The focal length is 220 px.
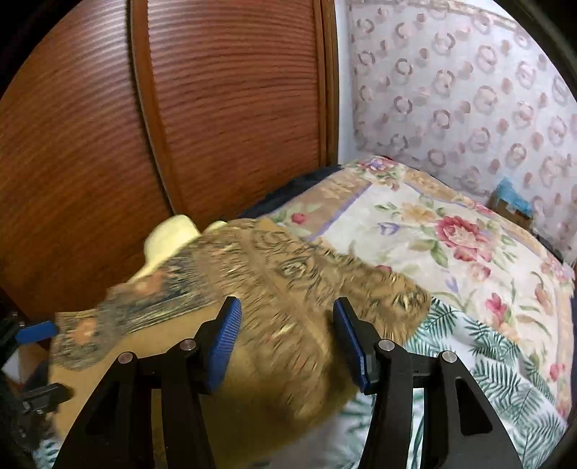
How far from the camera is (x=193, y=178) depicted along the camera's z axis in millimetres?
678

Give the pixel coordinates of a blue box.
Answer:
[512, 198]

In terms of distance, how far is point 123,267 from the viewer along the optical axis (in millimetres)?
599

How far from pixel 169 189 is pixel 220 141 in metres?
0.24

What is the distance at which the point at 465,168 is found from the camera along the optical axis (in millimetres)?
1065

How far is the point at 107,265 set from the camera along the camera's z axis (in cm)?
55.0

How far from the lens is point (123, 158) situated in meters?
0.47

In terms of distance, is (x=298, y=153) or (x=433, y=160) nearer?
(x=298, y=153)

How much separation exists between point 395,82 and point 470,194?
34.68 inches

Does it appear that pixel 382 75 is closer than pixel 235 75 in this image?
No

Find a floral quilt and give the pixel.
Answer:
[451, 234]

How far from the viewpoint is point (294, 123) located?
895 mm

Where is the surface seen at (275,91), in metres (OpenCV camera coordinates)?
(-0.062, -0.613, 0.741)

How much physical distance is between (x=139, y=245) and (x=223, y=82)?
60.7 cm

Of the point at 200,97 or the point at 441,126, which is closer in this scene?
the point at 200,97

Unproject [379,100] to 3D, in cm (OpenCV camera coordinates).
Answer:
(57.8, -96.1, 118.3)

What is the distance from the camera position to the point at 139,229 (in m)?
0.60

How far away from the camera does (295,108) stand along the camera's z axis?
0.85 m

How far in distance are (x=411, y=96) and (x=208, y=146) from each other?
122.8 centimetres
